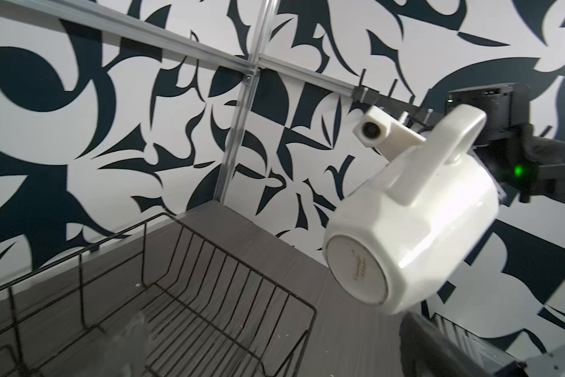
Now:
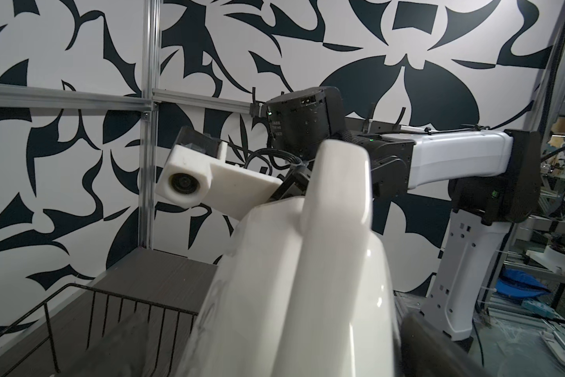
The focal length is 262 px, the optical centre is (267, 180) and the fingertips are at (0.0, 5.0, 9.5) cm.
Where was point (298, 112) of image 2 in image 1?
[479, 102]
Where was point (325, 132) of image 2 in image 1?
[503, 123]
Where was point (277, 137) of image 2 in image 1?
[423, 122]
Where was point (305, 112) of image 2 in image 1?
[486, 102]
